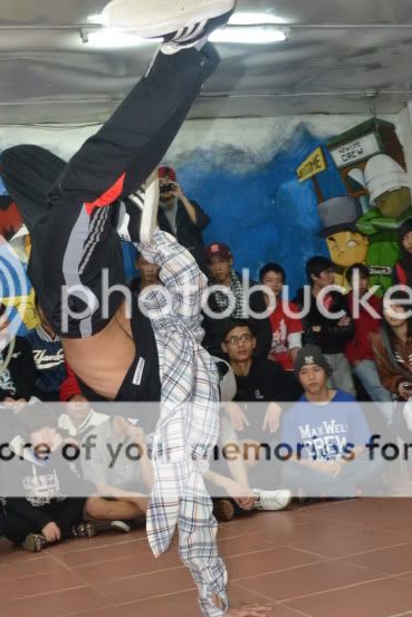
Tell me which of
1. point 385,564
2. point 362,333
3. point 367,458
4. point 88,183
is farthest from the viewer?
point 362,333

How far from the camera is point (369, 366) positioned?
256 inches

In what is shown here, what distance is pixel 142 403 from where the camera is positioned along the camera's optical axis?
9.65 feet

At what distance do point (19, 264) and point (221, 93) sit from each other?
2.22 m

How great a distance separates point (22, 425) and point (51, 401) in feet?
2.15

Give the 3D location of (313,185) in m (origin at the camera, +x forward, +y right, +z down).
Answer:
(8.00, 0.97, -1.12)

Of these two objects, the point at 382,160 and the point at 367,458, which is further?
the point at 382,160

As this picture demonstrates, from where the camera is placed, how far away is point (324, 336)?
6658 mm

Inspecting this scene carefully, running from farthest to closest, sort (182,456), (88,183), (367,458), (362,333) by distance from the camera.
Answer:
(362,333), (367,458), (182,456), (88,183)

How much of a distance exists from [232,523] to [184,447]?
2.33 meters

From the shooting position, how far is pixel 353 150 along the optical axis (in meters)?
8.06

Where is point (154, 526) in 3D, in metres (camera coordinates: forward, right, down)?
(2.84, -0.17, 0.72)

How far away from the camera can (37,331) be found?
7.06 m

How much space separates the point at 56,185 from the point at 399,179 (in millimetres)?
6002

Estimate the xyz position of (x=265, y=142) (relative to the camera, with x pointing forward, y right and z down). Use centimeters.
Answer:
(791, 53, -150)

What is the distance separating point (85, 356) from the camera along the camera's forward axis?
279 centimetres

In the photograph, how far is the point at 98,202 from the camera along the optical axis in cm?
244

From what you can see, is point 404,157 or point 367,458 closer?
point 367,458

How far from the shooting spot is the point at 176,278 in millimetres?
2838

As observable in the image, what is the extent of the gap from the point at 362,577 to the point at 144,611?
85 centimetres

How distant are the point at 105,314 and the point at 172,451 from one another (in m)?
0.54

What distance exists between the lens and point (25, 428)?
5490 mm

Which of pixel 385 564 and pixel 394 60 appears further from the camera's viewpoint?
pixel 394 60
